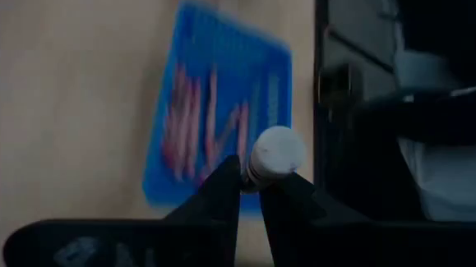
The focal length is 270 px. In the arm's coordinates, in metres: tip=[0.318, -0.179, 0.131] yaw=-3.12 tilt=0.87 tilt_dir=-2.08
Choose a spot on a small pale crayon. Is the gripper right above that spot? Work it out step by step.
Small pale crayon: pixel (276, 154)
Where the gripper would land: (155, 196)
Error right in the image ≈ -0.016 m, ignoring height (the point only appears right of the landing spot because of the viewpoint)
Error up in the image ≈ -0.004 m
Image right, in the arm's axes = (cos(yaw), sin(yaw)) = (cos(-3.12), sin(-3.12)) = (-1.000, -0.022)
Image up, in the arm's axes = (-sin(yaw), cos(yaw)) = (0.022, -1.000)
Move = error right × image right + error up × image up = -0.016 × (-1.000, -0.022) + (-0.004) × (0.022, -1.000) = (0.016, 0.004) m
Target = tip + move = (0.318, -0.179) + (0.016, 0.004) = (0.334, -0.175) m
Length of the move = √(0.016² + 0.004²) = 0.016 m
Lined up (within 0.02 m)? 0.016 < 0.02, so yes
